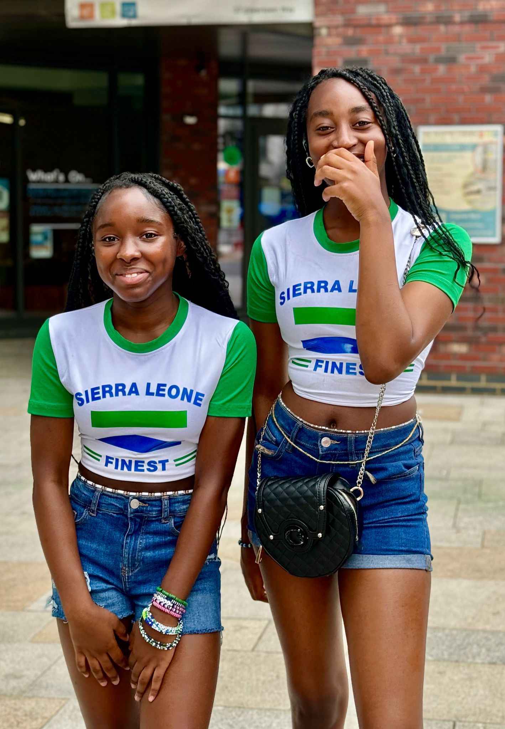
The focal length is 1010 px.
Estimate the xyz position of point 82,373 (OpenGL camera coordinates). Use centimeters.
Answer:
(-41, -2, -246)

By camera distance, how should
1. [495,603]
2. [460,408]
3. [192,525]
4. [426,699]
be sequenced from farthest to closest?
[460,408] > [495,603] > [426,699] > [192,525]

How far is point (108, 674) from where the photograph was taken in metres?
2.42

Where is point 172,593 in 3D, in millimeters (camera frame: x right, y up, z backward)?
(-186, -533, -2354)

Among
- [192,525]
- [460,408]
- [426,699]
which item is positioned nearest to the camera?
[192,525]

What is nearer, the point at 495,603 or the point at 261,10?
the point at 495,603

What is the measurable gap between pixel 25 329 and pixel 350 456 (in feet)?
38.6

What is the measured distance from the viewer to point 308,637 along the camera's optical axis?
2588 mm

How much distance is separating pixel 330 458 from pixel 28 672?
1973mm

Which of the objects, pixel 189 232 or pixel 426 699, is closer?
pixel 189 232

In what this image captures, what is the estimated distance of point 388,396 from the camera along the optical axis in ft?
8.05

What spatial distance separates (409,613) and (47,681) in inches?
74.9

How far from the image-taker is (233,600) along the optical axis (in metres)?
4.56

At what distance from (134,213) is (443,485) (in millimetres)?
4250

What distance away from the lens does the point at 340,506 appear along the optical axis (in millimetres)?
2357

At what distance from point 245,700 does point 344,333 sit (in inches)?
69.1

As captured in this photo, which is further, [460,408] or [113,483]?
[460,408]

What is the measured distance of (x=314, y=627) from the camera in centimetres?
258

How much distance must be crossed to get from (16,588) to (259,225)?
10028 millimetres

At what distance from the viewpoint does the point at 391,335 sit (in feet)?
7.33

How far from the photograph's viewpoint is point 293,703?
271cm

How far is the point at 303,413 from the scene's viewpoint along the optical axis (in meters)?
2.50

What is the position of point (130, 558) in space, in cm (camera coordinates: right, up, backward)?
(-29, -46, -242)
